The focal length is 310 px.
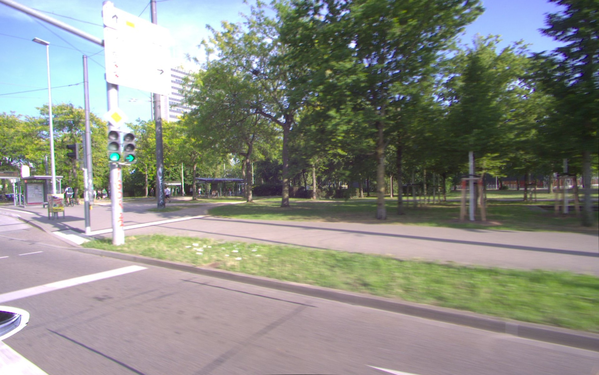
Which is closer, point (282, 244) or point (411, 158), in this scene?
point (282, 244)

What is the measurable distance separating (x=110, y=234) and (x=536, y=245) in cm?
1221

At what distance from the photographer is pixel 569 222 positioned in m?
9.85

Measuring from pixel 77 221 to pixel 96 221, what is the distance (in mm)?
941

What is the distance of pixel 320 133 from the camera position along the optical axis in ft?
44.4

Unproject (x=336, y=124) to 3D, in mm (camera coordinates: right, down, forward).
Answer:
(1192, -2176, 10093)

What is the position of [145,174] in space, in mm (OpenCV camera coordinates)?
(-32739, -3793, 65112)

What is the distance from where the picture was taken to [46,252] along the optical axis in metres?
8.11

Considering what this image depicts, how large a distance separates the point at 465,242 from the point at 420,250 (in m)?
1.38

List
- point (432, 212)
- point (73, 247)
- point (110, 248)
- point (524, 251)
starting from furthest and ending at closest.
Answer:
1. point (432, 212)
2. point (73, 247)
3. point (110, 248)
4. point (524, 251)

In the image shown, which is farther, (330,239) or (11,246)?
(11,246)

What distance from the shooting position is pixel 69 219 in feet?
49.4

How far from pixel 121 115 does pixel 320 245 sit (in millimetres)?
6372

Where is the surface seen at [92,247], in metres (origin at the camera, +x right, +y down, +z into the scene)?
(-5.47, 1.39, 8.08)

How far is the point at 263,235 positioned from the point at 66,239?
22.2 ft

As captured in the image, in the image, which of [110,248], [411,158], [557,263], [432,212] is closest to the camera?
[557,263]

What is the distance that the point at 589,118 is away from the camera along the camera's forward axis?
312 inches

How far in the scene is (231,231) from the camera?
32.5 ft

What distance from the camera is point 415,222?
10.7 meters

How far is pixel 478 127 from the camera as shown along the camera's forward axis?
10075mm

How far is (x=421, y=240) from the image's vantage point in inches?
291

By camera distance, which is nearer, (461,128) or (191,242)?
(191,242)

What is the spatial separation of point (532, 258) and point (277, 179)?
62661mm
